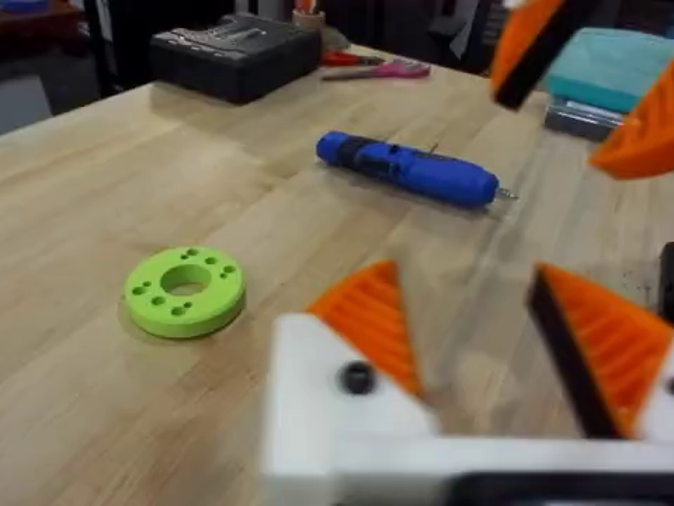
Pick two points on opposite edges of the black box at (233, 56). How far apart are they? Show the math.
Real span ~ 23.4 cm
Opposite edges: (152, 39), (307, 73)
Span in the image = sqrt((307 - 152)**2 + (73 - 39)**2) = 159 px
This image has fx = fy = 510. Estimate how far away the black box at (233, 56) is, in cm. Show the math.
Depth = focal length * real span / span in the image = 510 * 23.4 / 159 = 75.1 cm
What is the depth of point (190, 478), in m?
0.292
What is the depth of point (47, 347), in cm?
35.6
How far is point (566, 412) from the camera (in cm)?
35.4
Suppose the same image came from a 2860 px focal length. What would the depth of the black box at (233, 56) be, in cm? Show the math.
Depth = focal length * real span / span in the image = 2860 * 23.4 / 159 = 420.9 cm
